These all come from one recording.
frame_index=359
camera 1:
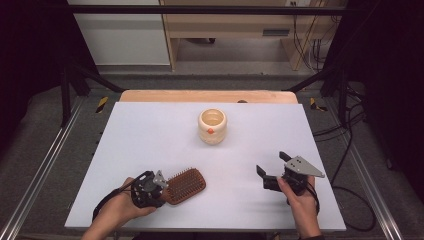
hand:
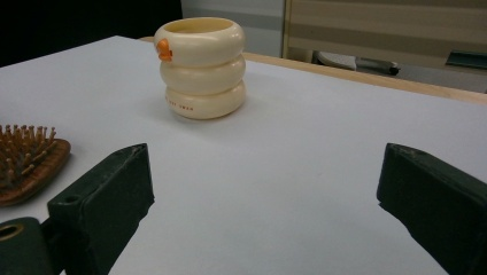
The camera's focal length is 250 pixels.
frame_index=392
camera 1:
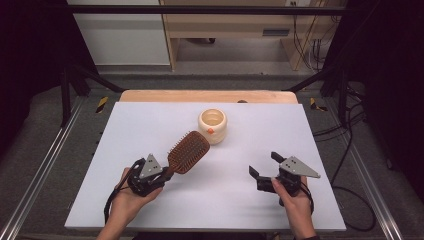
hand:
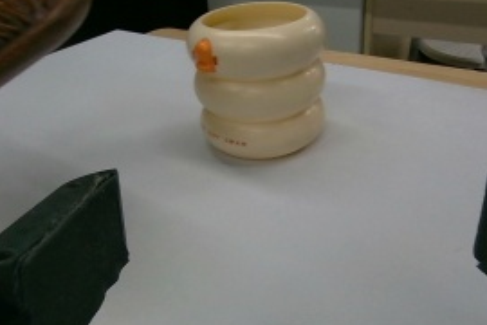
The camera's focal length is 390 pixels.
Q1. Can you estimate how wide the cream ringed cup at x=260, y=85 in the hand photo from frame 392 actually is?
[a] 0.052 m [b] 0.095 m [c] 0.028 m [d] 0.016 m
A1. b

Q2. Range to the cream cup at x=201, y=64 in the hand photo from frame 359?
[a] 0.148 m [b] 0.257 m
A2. b

